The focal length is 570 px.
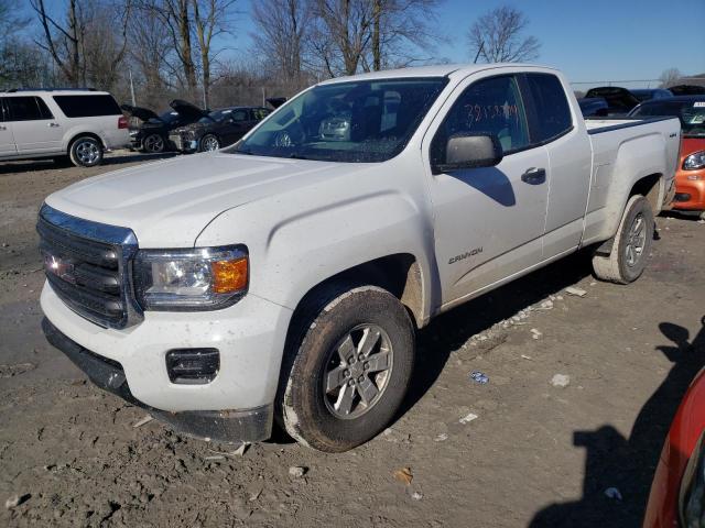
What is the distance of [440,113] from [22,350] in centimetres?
333

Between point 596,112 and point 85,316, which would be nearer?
point 85,316

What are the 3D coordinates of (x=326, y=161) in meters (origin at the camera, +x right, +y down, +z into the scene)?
(-0.14, -0.57, 3.17)

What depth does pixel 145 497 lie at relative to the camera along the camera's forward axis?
2.64m

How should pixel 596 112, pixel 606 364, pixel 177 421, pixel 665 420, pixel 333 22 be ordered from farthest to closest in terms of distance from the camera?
pixel 333 22 > pixel 596 112 > pixel 606 364 > pixel 665 420 > pixel 177 421

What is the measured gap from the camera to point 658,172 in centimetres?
523

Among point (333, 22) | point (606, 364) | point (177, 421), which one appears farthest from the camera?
point (333, 22)

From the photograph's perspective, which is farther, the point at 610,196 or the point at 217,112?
the point at 217,112

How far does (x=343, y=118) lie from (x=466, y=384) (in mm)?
1891

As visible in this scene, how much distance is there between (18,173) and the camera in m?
14.2

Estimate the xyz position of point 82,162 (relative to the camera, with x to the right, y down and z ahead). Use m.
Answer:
(-7.13, -2.69, 15.01)

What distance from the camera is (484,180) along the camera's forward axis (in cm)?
339

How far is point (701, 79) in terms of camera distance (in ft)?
128

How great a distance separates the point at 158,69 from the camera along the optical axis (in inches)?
1238

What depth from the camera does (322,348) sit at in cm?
261

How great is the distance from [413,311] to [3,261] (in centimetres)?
524

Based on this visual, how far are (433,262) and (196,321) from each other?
1.37 m

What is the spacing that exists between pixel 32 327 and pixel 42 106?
39.0 feet

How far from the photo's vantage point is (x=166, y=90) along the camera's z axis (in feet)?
85.8

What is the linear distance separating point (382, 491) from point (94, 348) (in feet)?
4.87

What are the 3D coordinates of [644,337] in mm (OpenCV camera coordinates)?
(2216, 555, 4312)

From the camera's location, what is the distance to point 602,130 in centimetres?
471

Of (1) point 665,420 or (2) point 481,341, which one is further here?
(2) point 481,341
